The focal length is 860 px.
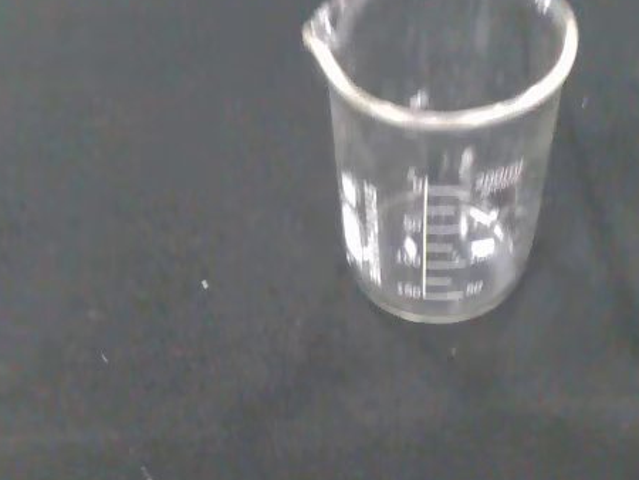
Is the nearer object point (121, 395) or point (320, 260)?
point (121, 395)

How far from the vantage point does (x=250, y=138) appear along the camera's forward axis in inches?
13.70

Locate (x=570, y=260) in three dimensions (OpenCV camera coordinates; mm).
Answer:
(86, 7, 300)

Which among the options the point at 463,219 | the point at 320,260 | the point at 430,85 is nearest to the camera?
the point at 463,219

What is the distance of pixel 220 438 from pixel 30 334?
80mm

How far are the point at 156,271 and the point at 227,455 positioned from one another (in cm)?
7.7

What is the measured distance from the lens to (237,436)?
26.7 cm

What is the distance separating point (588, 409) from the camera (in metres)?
0.265

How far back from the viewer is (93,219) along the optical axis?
0.328 meters

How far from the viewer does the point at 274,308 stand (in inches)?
11.65

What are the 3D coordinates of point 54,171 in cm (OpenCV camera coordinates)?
(-10.5, -2.7, 34.5)

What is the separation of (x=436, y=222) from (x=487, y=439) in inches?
2.71

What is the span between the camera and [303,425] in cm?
26.8

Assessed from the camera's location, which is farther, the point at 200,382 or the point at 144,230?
the point at 144,230

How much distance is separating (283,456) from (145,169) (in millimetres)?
135

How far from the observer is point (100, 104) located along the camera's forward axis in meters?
0.367

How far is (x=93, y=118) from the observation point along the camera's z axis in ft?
1.188

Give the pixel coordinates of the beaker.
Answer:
[446, 145]
